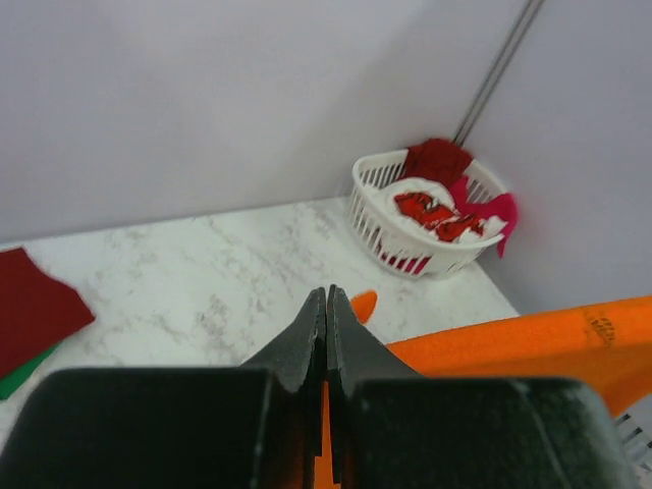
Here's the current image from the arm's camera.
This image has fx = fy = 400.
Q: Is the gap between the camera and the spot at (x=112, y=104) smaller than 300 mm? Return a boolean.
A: False
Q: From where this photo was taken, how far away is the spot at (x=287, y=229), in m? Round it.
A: Roughly 0.96 m.
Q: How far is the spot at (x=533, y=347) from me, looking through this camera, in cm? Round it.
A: The camera is 16 cm from the spot at (x=533, y=347).
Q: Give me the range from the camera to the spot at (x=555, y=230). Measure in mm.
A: Roughly 916 mm from the viewpoint.
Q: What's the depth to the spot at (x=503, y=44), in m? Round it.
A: 0.92 m.
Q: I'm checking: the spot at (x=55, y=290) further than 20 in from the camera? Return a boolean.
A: True
